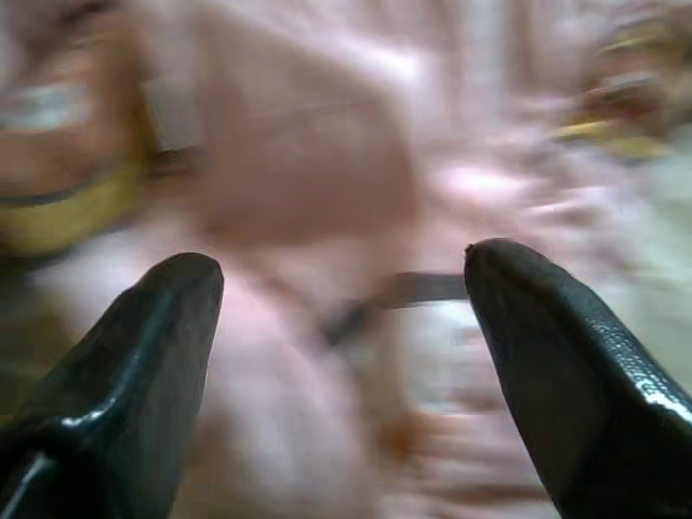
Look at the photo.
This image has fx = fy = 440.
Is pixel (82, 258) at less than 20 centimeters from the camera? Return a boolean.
True
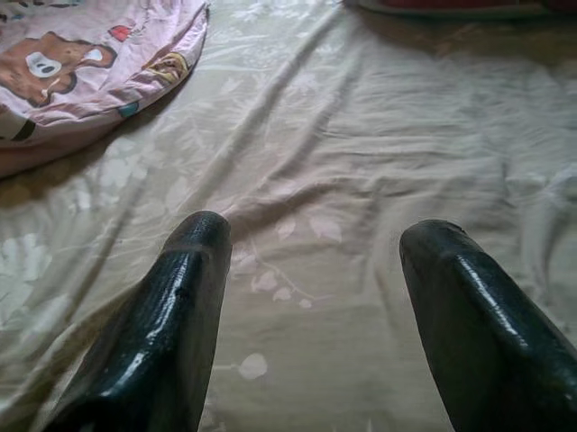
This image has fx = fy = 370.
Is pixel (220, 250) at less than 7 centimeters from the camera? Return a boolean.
False
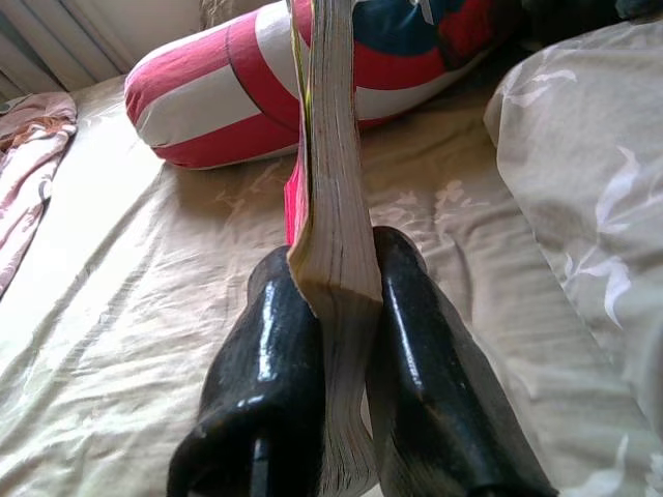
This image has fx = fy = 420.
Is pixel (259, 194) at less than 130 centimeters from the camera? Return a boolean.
True
